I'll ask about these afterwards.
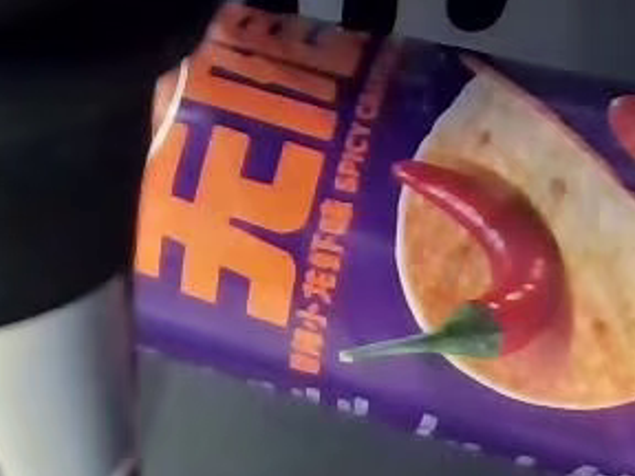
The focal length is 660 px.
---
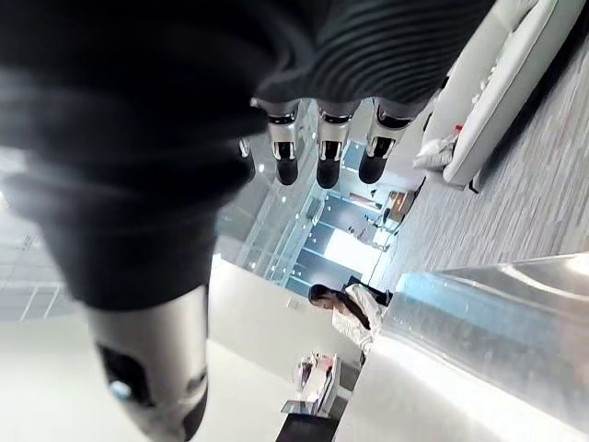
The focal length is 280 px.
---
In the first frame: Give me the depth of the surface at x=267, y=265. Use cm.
9.7 centimeters
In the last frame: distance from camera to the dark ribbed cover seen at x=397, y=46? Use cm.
7.1 centimeters
